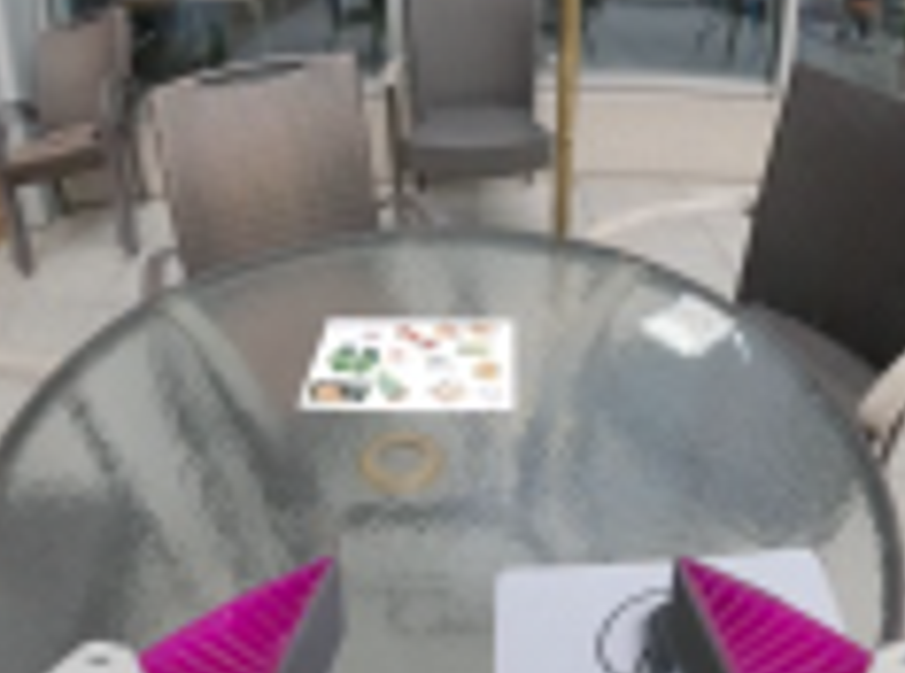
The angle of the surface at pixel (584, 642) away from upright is 88°.
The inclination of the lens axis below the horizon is 36°.
